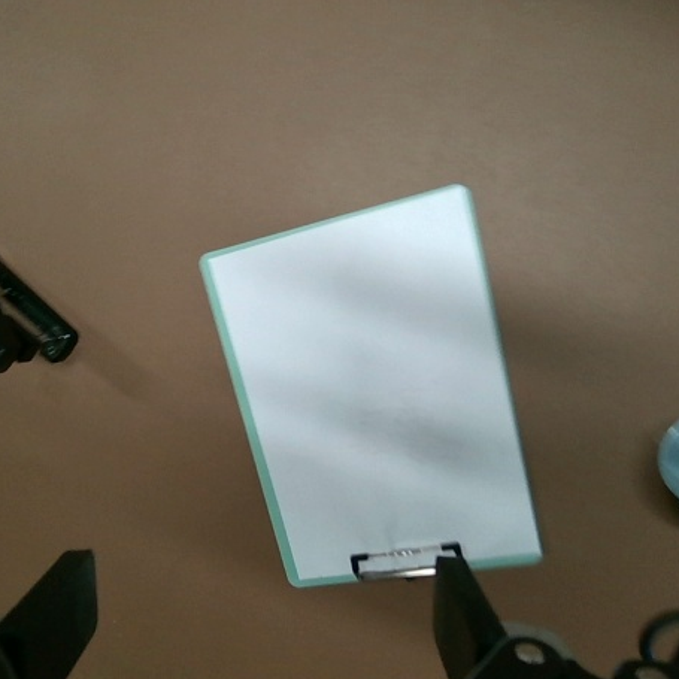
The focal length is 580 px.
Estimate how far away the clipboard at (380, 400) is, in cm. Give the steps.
Actual size: about 30.5 cm
Opposite edges: (332, 220), (427, 573)
Size in pixels = sqrt((427 - 332)^2 + (573 - 220)^2) = 366 px
Depth = focal length * actual size / size in pixels = 580 * 30.5 / 366 = 48.3 cm
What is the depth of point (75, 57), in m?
0.478
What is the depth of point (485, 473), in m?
0.466
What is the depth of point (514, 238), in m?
0.428
